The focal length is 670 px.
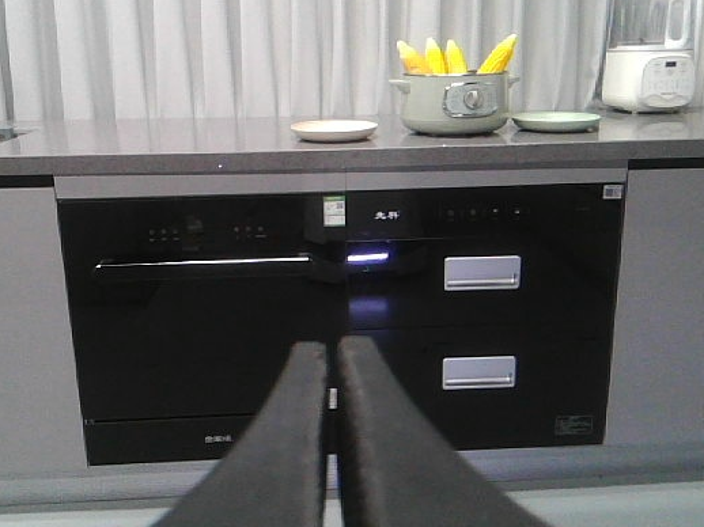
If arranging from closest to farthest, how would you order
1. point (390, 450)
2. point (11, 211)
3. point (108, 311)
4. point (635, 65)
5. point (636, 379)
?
1. point (390, 450)
2. point (11, 211)
3. point (108, 311)
4. point (636, 379)
5. point (635, 65)

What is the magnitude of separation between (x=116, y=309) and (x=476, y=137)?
850mm

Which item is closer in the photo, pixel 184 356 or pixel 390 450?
pixel 390 450

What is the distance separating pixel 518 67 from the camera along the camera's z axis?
193.9 cm

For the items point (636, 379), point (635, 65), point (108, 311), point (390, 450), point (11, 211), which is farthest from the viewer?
point (635, 65)

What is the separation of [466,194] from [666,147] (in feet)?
1.36

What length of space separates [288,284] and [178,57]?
0.84 m

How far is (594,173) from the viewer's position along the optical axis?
4.632 ft

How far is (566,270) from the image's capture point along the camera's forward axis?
1.48 meters

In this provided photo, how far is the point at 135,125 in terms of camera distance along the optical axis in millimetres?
1784

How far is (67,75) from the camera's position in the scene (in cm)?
187.6

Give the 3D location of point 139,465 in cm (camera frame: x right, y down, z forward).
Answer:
(-47.7, 45.1, 154.1)

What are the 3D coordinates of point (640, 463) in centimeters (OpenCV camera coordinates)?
(67.6, 46.7, 165.3)

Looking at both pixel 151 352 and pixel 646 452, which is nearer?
pixel 151 352

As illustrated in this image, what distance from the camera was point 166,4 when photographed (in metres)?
1.81

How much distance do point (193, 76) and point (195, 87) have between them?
0.102 ft

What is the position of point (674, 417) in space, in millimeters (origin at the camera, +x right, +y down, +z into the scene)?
(740, 352, 1615)

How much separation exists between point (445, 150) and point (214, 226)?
1.641 ft

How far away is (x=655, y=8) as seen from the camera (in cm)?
179.8

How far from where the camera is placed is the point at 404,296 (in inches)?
57.89

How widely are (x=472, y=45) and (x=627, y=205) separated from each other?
2.367ft

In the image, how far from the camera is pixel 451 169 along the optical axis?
1387mm

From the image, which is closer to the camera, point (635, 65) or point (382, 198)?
point (382, 198)
